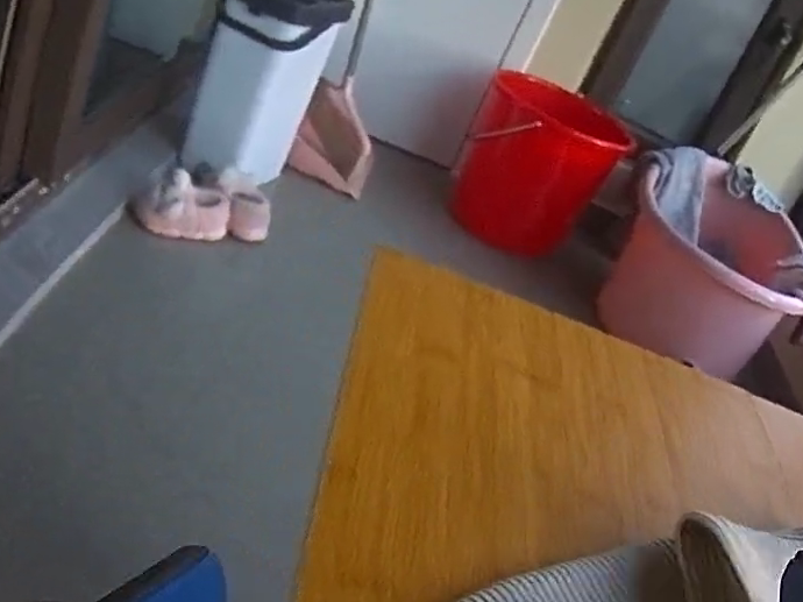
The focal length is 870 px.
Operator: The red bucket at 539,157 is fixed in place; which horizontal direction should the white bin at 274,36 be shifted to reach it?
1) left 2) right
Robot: 2
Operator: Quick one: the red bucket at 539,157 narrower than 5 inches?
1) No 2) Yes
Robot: 1
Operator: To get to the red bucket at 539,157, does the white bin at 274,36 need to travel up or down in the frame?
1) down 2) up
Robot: 1
